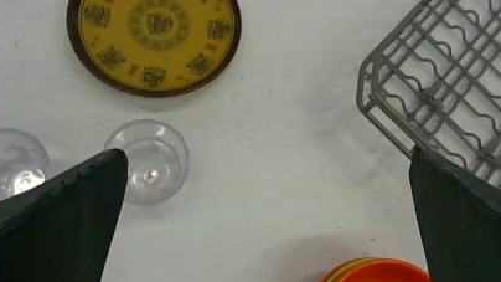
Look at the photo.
Turned upside down by a half turn, would the image show the yellow patterned plate seen at (154, 19) in its right half? Yes.
If the hand sits mid-frame, which side of it, right or left, has less room to spare because of the yellow patterned plate seen at (154, 19)? Left.
